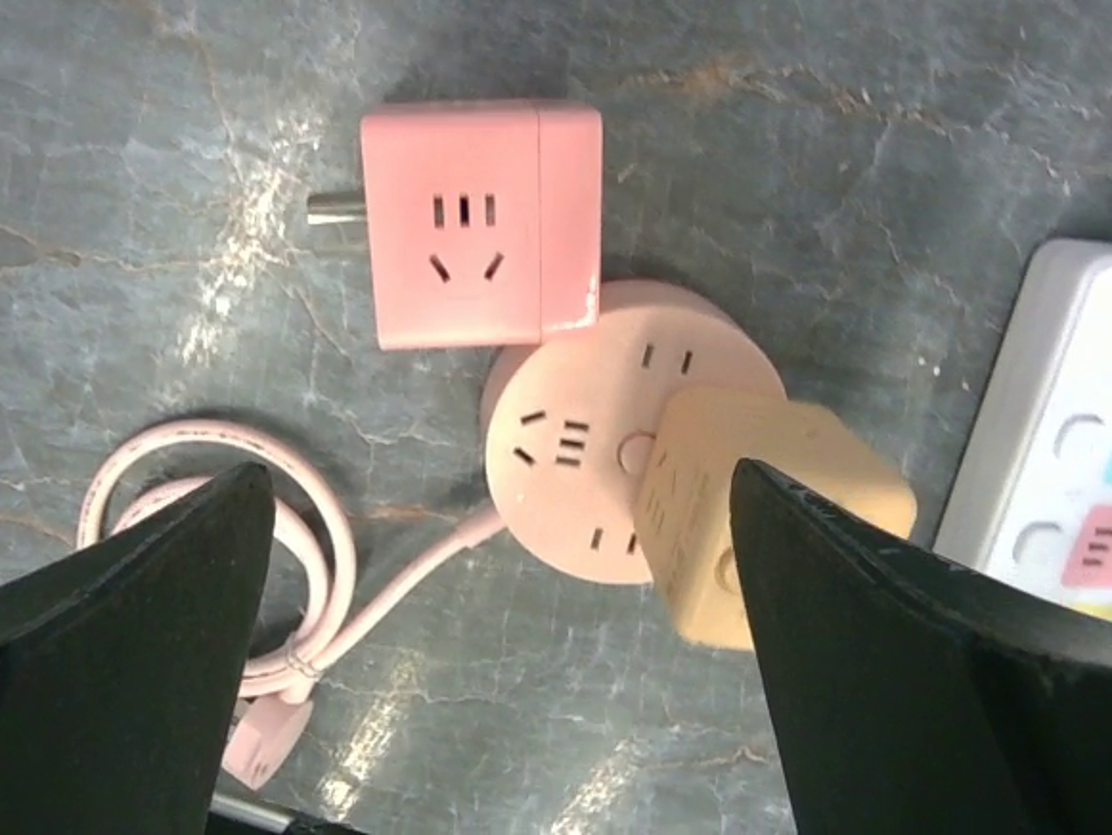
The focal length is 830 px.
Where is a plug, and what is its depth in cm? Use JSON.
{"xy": [481, 169], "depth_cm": 20.0}
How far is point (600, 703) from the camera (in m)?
0.342
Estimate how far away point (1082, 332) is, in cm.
26.0
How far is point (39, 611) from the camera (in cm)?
8.2
